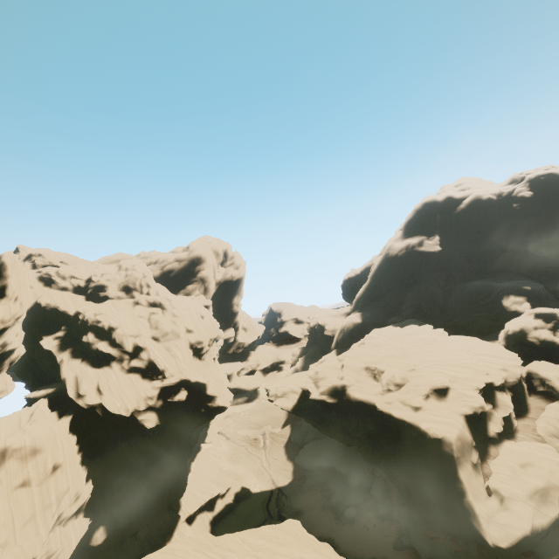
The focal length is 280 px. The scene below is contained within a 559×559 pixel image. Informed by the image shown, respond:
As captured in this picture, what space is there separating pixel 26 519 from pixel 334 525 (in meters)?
34.9

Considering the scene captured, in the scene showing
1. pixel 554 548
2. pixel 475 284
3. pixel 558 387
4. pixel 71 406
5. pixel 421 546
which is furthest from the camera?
pixel 475 284

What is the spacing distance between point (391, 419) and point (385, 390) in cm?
421

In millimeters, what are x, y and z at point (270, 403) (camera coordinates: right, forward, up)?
(-2432, 74125, -33009)

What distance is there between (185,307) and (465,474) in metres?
47.5

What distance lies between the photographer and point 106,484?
3441cm

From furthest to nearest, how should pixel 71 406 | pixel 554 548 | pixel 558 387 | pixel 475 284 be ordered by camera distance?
pixel 475 284, pixel 71 406, pixel 558 387, pixel 554 548

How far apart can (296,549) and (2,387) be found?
43.3m

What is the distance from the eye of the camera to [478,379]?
113ft

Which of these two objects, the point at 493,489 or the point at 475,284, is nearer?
the point at 493,489

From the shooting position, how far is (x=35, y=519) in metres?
28.2

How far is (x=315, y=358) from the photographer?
78.8m

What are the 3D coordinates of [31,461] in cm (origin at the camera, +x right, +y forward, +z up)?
(-2610, 2936, -1913)

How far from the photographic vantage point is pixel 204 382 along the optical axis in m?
41.3

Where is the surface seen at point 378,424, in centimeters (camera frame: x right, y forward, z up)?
(1257, 3544, -1844)

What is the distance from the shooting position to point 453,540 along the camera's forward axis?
26.4 meters

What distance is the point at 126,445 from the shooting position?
3784cm

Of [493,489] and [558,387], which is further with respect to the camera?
[558,387]

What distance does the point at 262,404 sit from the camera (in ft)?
244

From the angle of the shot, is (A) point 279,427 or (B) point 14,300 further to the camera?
(A) point 279,427

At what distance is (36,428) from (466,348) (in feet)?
186

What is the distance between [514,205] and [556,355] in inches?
1406

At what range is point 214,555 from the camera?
21266 millimetres
